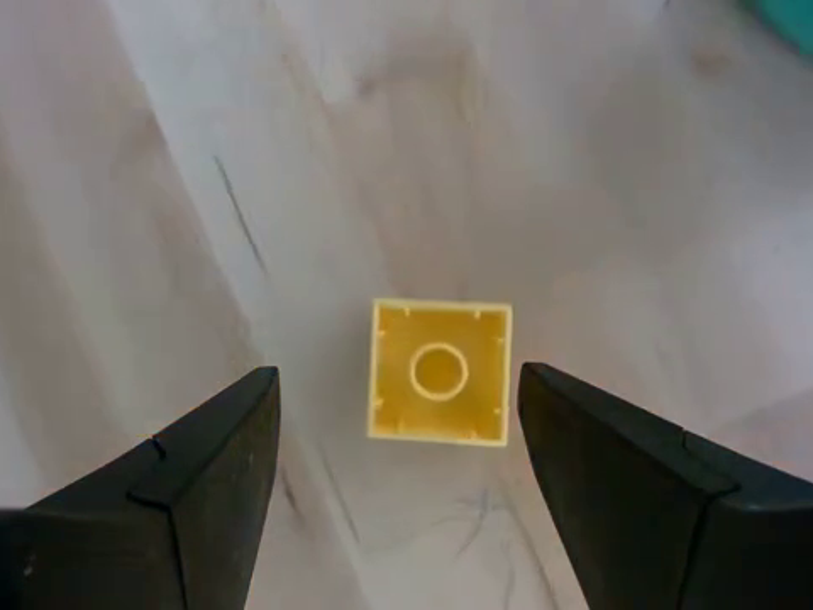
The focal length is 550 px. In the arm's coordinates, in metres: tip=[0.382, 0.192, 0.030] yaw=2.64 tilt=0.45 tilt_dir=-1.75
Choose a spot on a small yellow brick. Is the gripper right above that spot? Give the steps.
Small yellow brick: pixel (439, 339)
Going straight down, the gripper lands at: (419, 390)
Error right in the picture ≈ 0.005 m
Error up in the picture ≈ 0.012 m
Picture right, in the arm's axes = (cos(yaw), sin(yaw)) = (cos(2.64), sin(2.64)) = (-0.877, 0.481)
Picture up, in the arm's axes = (-sin(yaw), cos(yaw)) = (-0.481, -0.877)
Move = error right · picture right + error up · picture up = 0.005 · (-0.877, 0.481) + 0.012 · (-0.481, -0.877) = (-0.010, -0.008) m
Goal = tip + move = (0.382, 0.192) + (-0.010, -0.008) = (0.372, 0.184) m
Length of the move = √((-0.010)² + (-0.008)²) = 0.013 m
Lined up (within 0.02 m)? 0.013 < 0.02, so yes
